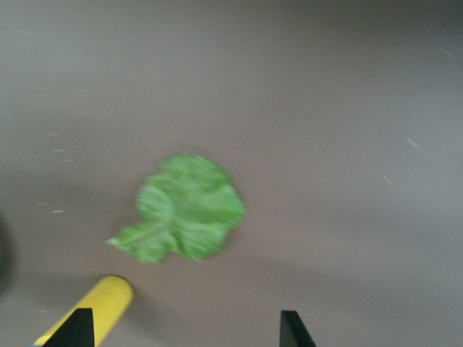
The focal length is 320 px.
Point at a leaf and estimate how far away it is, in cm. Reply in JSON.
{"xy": [182, 207], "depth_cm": 38.3}
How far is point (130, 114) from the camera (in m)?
0.374
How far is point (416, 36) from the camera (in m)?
0.325
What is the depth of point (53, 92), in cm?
38.0
